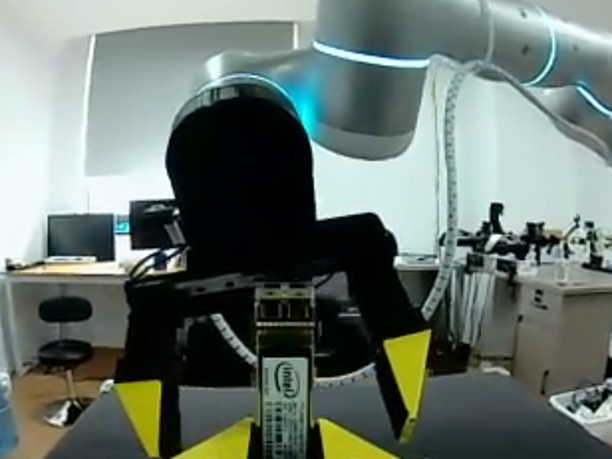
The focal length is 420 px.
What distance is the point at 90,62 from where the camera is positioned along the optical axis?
114.87 inches

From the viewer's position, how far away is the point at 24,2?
83.56 inches

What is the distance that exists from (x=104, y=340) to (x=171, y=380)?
10.177 feet

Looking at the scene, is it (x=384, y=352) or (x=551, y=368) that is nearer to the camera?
(x=384, y=352)

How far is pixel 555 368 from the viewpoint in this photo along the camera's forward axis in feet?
5.404

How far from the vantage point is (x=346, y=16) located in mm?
289

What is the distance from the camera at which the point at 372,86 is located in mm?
314

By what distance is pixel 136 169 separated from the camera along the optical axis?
2947mm

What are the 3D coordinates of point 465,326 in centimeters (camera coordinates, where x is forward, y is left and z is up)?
(254.5, -105.3, -61.8)

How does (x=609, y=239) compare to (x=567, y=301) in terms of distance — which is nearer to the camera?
(x=567, y=301)

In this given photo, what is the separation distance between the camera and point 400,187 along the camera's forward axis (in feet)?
9.967

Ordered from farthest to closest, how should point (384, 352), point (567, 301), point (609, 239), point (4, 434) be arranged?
1. point (609, 239)
2. point (567, 301)
3. point (4, 434)
4. point (384, 352)

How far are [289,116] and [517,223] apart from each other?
331.8cm

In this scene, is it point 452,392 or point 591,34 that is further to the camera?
point 452,392

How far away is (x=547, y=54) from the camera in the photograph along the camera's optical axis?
35.5cm

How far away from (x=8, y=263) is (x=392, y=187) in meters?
2.773

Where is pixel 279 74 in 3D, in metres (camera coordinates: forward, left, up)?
(0.339, 0.022, 0.133)

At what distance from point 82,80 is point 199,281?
11.378ft

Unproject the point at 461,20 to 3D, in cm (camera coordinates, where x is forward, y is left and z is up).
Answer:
(30.1, -13.0, 17.5)

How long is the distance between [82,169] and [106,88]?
0.679 meters

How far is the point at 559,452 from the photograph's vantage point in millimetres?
387

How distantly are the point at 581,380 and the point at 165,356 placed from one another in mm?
2191

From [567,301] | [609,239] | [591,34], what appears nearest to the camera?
[591,34]
